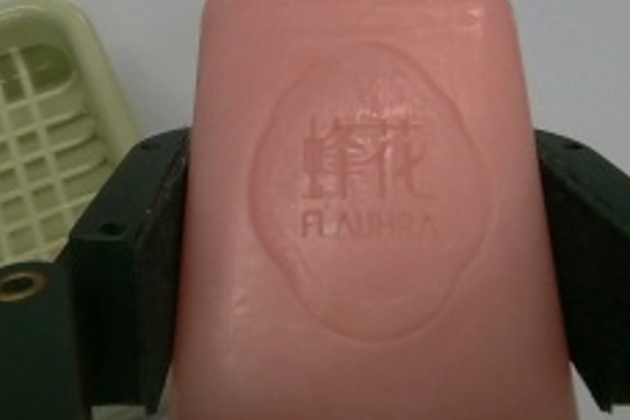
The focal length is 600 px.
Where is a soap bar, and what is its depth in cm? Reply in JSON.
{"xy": [374, 346], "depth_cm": 7.3}
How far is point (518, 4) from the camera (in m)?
0.233
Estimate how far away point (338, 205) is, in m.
0.080
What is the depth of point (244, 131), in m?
0.085
